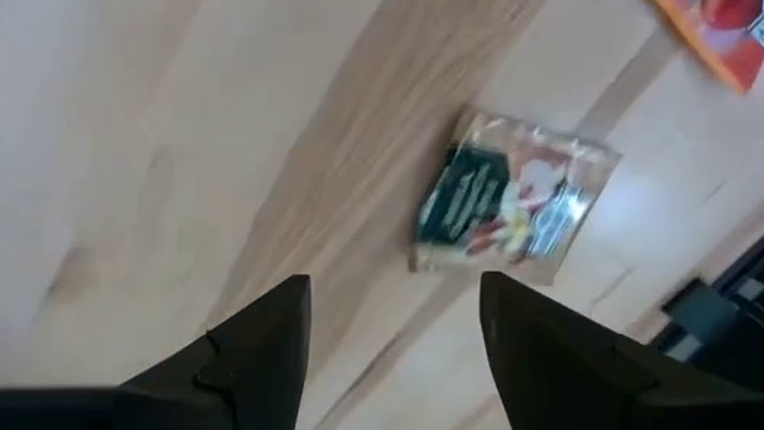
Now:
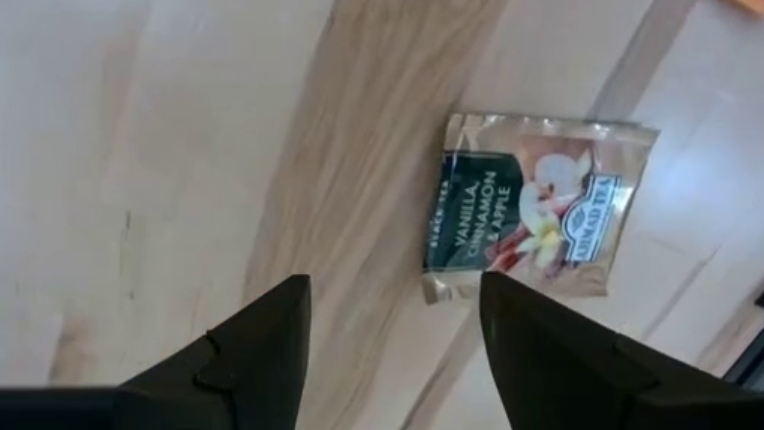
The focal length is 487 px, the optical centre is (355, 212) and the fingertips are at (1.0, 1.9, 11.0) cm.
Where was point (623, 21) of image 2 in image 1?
[616, 59]
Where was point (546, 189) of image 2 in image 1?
[525, 189]
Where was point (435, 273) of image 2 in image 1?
[420, 247]
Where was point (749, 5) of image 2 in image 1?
[713, 66]
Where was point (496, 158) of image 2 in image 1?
[492, 155]
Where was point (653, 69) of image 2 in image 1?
[629, 103]
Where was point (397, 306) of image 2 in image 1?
[380, 271]
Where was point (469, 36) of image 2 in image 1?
[493, 45]
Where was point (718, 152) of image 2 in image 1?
[662, 182]
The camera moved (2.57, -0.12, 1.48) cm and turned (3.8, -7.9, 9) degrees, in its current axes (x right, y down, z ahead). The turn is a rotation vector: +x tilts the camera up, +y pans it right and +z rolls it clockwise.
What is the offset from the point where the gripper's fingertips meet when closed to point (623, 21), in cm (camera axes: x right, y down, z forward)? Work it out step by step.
In image 1: (616, 59)
Lens distortion: small
Without the rotation = (616, 59) rotated by (-3.8, 7.9, -9) degrees = (675, 36)
Disparity in x = 675 − 623 = 52 px
Pixels from centre = 675 − 355 = 320 px
Depth = (focal length × move right − pixels from centre × move ahead) ÷ disparity = (487 × 2.57 − 320 × 1.48) ÷ 52 = (1251.59 − 473.6) ÷ 52 = 777.99 ÷ 52 = 15.0 cm
Right of the camera = (x − centre x) × depth ÷ focal length = (623 − 355) × 15.0 ÷ 487 = 8.3 cm
Down from the camera = (y − centre y) × depth ÷ focal length = (21 − 212) × 15.0 ÷ 487 = -5.9 cm
From the fingertips = (right, down, depth) − fingertips = (8.3, -5.9, 15.0) − (1.0, 1.9, 11.0) = (7.3, -7.8, 4.0) cm
Would the fingertips close on that exact spot? no
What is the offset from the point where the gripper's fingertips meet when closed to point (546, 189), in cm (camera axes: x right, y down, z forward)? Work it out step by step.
In image 1: (525, 189)
Lens distortion: small
Without the rotation = (525, 189) rotated by (-3.8, 7.9, -9) degrees = (600, 188)
Disparity in x = 600 − 546 = 54 px
Pixels from centre = 600 − 355 = 245 px
Depth = (focal length × move right − pixels from centre × move ahead) ÷ disparity = (487 × 2.57 − 245 × 1.48) ÷ 54 = (1251.59 − 362.6) ÷ 54 = 888.99 ÷ 54 = 16.5 cm
Right of the camera = (x − centre x) × depth ÷ focal length = (546 − 355) × 16.5 ÷ 487 = 6.5 cm
Down from the camera = (y − centre y) × depth ÷ focal length = (189 − 212) × 16.5 ÷ 487 = -0.8 cm
From the fingertips = (right, down, depth) − fingertips = (6.5, -0.8, 16.5) − (1.0, 1.9, 11.0) = (5.5, -2.7, 5.5) cm
Would the fingertips close on that exact spot? no
